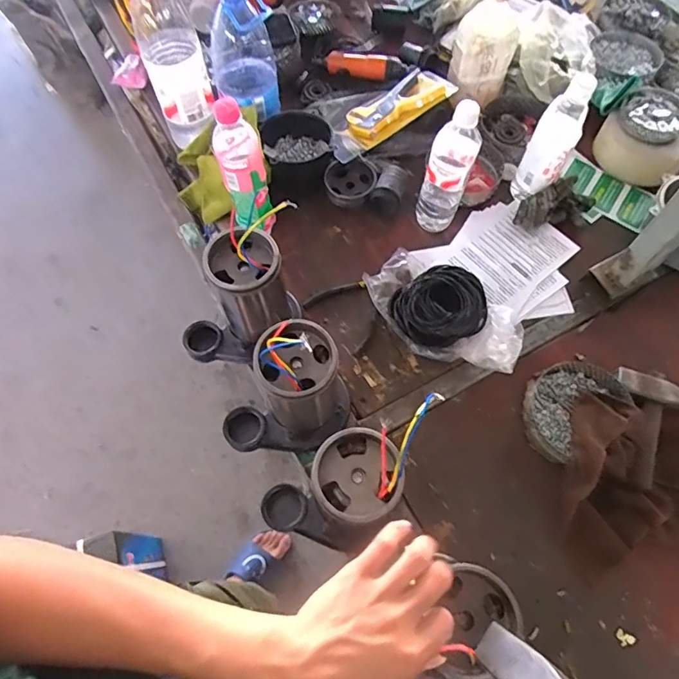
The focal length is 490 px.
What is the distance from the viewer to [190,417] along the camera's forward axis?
155.4 cm

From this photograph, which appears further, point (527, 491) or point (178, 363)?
point (178, 363)

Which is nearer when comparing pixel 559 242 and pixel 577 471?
pixel 577 471

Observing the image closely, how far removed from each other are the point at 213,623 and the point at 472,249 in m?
0.664

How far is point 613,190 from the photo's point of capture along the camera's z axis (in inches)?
34.13

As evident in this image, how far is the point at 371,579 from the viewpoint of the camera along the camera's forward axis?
0.375 metres

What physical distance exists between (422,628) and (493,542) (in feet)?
1.021

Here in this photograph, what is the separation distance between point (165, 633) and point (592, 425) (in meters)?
0.549

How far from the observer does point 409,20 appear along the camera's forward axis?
1.044 meters

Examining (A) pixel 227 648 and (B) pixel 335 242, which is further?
(B) pixel 335 242

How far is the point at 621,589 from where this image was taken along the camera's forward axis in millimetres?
612

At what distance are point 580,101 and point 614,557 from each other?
0.617 meters

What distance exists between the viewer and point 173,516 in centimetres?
133.6

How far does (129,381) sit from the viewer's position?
1.587 m

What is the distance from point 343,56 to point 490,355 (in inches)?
26.08

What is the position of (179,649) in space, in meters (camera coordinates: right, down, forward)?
(-0.109, 0.210, 0.331)

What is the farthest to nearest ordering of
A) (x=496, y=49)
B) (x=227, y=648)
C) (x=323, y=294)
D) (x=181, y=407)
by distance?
1. (x=181, y=407)
2. (x=496, y=49)
3. (x=323, y=294)
4. (x=227, y=648)

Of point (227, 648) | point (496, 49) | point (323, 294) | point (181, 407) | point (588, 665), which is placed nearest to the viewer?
point (227, 648)

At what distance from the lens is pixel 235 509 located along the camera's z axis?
1.411 metres

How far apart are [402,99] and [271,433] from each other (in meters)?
0.634

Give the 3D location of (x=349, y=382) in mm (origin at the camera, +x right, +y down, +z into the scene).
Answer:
(15, 62, 713)

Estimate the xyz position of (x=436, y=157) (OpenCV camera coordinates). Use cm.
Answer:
(14.2, -26.5, 71.5)

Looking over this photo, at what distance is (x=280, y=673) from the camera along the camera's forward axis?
0.331 metres
